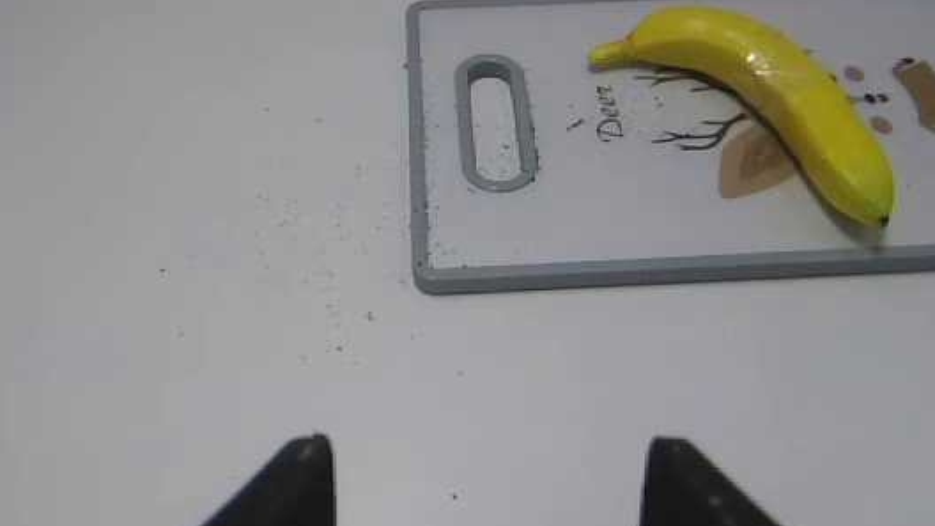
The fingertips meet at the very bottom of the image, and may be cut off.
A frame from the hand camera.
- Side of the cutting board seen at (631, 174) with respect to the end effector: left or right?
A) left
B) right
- B
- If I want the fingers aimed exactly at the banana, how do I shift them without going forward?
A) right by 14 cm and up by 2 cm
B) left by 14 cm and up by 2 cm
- A
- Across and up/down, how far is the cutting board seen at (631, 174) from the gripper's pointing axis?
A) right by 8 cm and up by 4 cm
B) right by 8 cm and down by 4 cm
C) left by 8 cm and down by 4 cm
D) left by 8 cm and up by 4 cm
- B
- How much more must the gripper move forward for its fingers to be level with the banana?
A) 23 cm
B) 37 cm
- B
